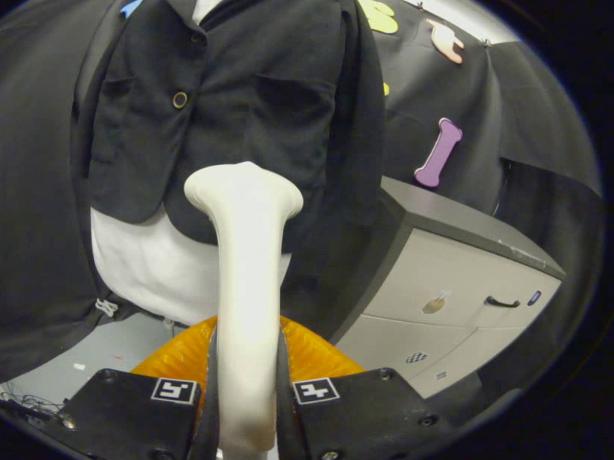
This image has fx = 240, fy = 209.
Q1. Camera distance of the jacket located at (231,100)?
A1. 9.1 in

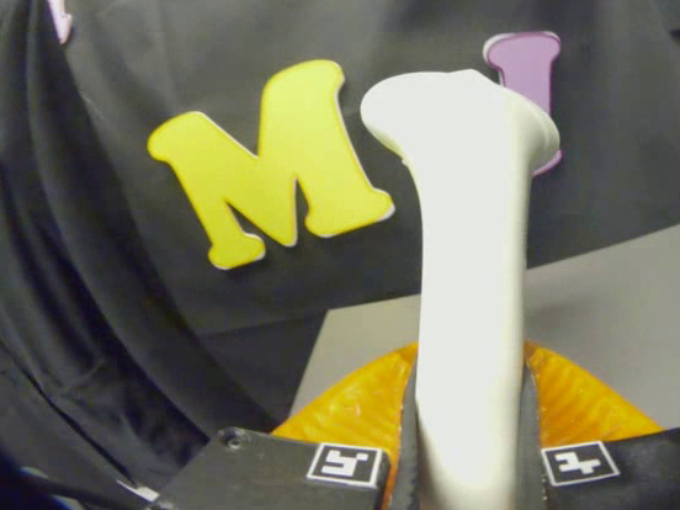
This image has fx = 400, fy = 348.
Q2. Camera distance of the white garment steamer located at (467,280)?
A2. 4.8 in

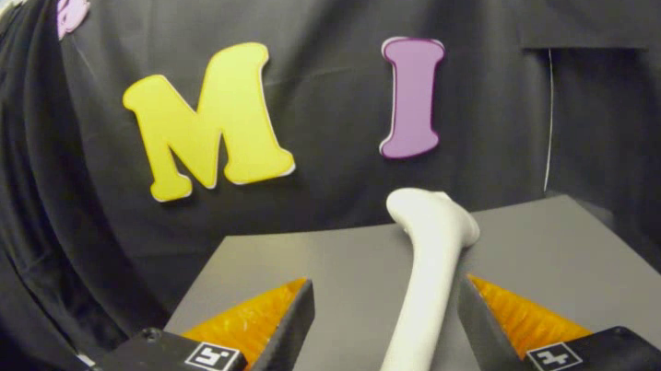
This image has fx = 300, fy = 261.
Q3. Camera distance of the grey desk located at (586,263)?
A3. 8.1 in

